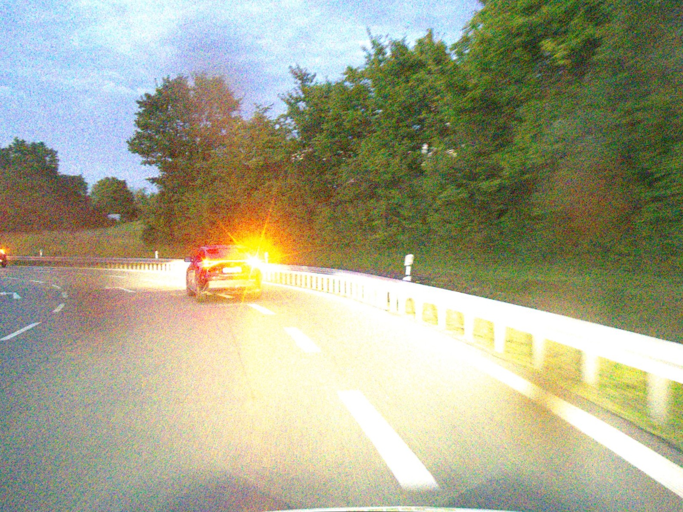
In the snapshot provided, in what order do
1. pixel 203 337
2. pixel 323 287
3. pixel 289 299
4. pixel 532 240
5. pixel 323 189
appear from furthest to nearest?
1. pixel 323 189
2. pixel 323 287
3. pixel 289 299
4. pixel 532 240
5. pixel 203 337

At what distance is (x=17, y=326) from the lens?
1585 centimetres

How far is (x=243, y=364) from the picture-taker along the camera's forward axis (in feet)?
31.5

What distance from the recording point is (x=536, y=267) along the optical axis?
1691cm

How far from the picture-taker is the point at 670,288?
37.5ft

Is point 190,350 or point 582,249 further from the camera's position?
point 582,249

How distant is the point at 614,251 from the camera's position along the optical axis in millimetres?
13829

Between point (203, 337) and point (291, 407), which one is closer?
point (291, 407)

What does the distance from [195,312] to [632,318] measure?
11121 mm

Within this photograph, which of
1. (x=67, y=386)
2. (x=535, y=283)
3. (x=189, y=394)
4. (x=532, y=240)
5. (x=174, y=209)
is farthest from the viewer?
(x=174, y=209)

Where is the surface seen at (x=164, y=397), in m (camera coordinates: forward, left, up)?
(7.48, 1.90, -1.45)

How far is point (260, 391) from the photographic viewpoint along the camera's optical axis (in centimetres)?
767

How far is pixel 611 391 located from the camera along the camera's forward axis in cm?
730

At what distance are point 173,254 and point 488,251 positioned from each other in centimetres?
3115

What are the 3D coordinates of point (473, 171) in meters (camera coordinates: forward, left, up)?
(19.65, -3.77, 2.30)

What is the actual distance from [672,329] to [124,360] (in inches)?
302

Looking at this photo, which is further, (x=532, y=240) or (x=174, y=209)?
(x=174, y=209)

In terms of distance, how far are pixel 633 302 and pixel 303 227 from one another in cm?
2624

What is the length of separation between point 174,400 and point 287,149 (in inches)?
1110

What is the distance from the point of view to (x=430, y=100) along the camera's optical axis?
26.1 metres

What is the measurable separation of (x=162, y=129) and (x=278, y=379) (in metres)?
46.0

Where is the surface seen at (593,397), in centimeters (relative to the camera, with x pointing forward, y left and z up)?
(703, -259, -139)

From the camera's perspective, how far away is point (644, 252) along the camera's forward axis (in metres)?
12.4
